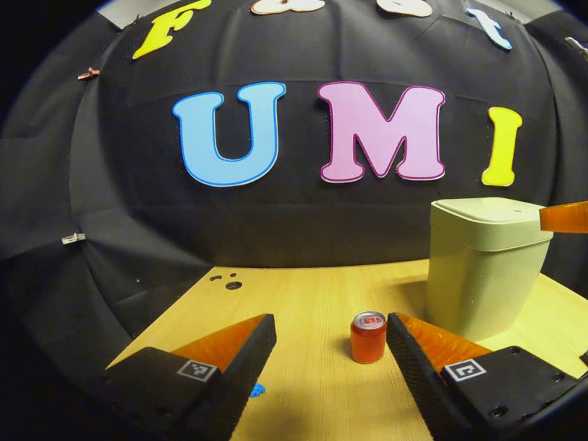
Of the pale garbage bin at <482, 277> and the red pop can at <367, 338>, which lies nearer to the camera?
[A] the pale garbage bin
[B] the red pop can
A
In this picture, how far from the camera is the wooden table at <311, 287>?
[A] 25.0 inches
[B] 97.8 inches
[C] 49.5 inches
A
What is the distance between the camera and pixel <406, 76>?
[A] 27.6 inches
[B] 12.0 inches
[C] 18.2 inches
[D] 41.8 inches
C
